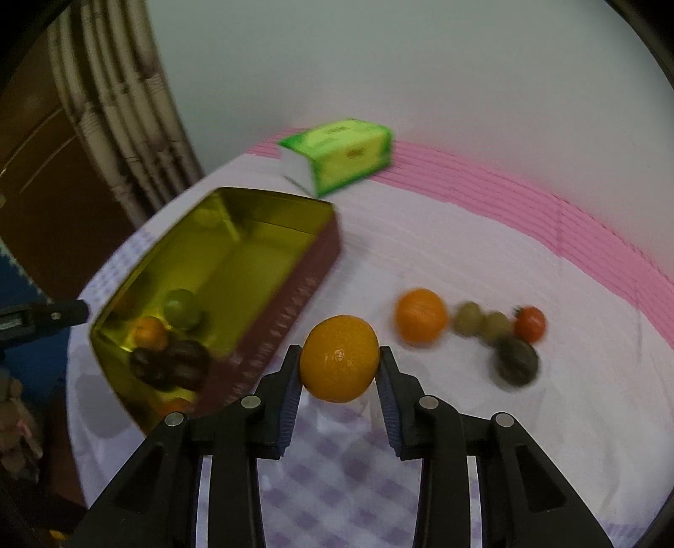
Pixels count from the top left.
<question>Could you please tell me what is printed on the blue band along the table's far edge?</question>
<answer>The band is pink, with pale stripes.</answer>
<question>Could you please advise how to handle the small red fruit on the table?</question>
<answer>Grip it gently to avoid bruising.</answer>
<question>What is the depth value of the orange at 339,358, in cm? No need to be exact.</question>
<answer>10</answer>
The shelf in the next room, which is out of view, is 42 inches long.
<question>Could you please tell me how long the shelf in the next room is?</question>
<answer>42 inches.</answer>
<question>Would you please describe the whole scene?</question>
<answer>A gripper holds a round orange fruit above a table covered with a pale, partly checked cloth. Several other fruits lie on the table, and more sit in an open box with a yellowish interior. A green and white box stands near the wall, and a striped curtain hangs at the upper left.</answer>
